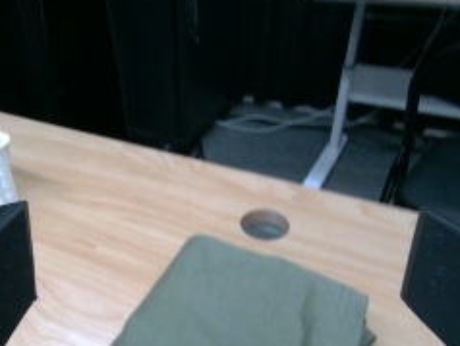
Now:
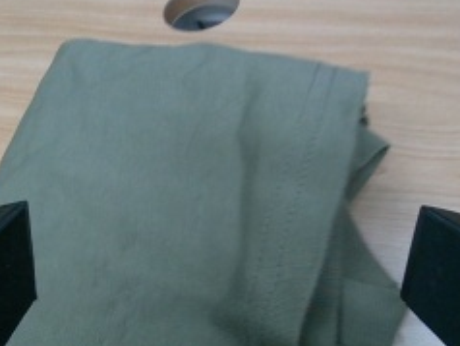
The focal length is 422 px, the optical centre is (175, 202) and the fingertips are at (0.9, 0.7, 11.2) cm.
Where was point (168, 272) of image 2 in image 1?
out of view
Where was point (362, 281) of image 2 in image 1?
out of view
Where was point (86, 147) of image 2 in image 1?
[210, 300]
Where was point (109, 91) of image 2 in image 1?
[226, 272]
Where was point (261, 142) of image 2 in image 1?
[314, 319]
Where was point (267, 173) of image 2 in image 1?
[317, 336]
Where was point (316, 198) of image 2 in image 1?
out of view
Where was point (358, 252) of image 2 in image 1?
out of view
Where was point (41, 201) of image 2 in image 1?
[179, 325]
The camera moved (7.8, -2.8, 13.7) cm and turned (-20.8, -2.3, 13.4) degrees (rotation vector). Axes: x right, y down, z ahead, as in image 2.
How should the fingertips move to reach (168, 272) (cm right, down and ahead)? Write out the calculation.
In image 1: out of view, so can't triangulate
Estimated depth ≈ 14.5 cm
Right of the camera = (x − centre x) × depth / focal length = (168 − 175) × 14.5 / 422 = -0.2 cm
Down from the camera = (y − centre y) × depth / focal length = (272 − 202) × 14.5 / 422 = 2.4 cm
Offset = (right, down, depth) − fingertips = (-0.2, 2.4, 14.5) − (0.9, 0.7, 11.2) = (-1.1, 1.7, 3.3) cm
Between the fingers? no
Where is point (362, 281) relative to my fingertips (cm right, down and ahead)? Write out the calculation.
In image 1: out of view, so can't triangulate
Estimated depth ≈ 12.2 cm
Right of the camera = (x − centre x) × depth / focal length = (362 − 175) × 12.2 / 422 = 5.4 cm
Down from the camera = (y − centre y) × depth / focal length = (281 − 202) × 12.2 / 422 = 2.3 cm
Offset = (right, down, depth) − fingertips = (5.4, 2.3, 12.2) − (0.9, 0.7, 11.2) = (4.5, 1.6, 1.0) cm
Between the fingers? no
